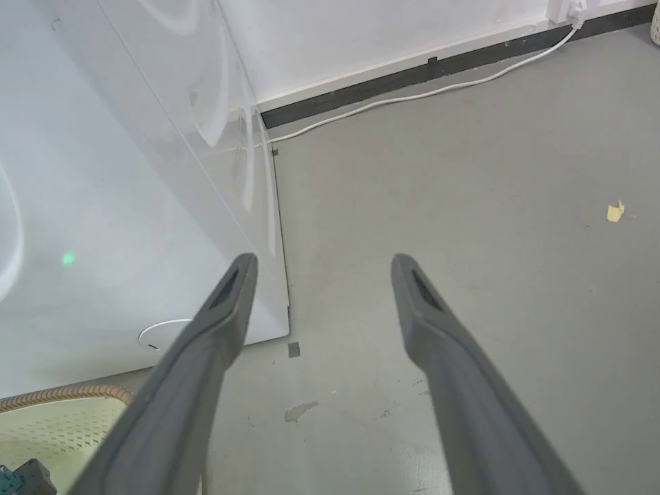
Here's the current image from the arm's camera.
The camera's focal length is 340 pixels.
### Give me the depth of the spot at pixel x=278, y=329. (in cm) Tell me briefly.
From where the picture was taken, the spot at pixel x=278, y=329 is about 43 cm away.

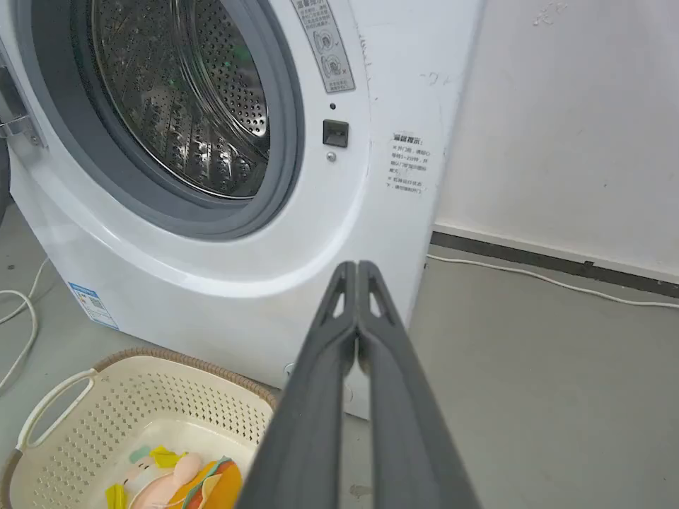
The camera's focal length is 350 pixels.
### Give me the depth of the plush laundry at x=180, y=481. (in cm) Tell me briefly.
From where the picture was taken, the plush laundry at x=180, y=481 is about 44 cm away.

